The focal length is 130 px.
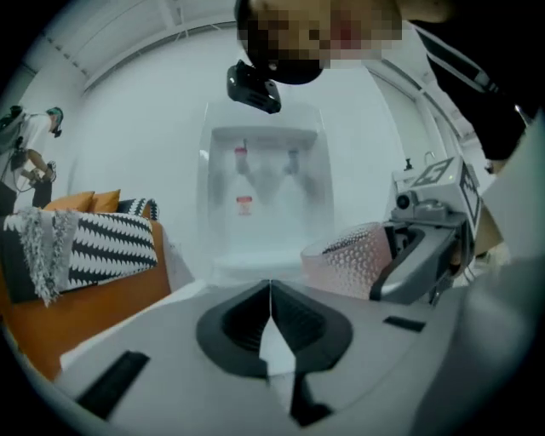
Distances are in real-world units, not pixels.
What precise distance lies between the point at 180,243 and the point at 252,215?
18.27 inches

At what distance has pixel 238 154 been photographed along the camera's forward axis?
0.761 feet

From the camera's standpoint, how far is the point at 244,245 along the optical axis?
27.3cm

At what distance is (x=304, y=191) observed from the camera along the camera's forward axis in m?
0.29

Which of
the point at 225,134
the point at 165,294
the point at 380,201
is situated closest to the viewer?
the point at 225,134

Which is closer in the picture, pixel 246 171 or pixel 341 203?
pixel 246 171

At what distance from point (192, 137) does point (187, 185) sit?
256 mm

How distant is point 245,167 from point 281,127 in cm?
12.2

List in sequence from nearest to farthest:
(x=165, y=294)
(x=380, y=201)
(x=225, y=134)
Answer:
(x=225, y=134), (x=165, y=294), (x=380, y=201)

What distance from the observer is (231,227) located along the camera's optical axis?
27.0 cm

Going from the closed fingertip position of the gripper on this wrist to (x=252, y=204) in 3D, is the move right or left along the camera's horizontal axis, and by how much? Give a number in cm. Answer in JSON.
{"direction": "left", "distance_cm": 5.3}

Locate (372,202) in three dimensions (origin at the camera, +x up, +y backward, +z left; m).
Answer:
(0.091, -0.637, -0.581)

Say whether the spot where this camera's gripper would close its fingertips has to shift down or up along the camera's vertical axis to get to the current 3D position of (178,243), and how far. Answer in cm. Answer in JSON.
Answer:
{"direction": "down", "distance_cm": 6.4}

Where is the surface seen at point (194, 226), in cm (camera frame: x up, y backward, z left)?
(-3.7, -52.0, 34.9)

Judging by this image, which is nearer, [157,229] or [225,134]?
[225,134]

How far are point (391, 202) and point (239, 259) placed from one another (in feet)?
3.14

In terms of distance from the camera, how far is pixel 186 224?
20.35 inches

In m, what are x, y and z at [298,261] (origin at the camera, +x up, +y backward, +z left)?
(-0.081, -0.230, -0.048)

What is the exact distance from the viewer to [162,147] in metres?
0.50

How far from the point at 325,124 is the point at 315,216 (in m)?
0.64

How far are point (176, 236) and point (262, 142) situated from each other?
0.55 m

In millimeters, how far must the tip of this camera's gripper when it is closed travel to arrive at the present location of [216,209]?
207

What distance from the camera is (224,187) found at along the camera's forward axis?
0.878 feet

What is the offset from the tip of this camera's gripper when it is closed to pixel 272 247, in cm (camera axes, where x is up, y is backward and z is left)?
(-1.2, -17.0, 1.0)

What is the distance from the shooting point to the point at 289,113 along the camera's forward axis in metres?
0.25

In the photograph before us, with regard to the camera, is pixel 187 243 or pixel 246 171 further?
pixel 187 243

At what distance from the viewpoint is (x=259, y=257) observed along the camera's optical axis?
26.6cm
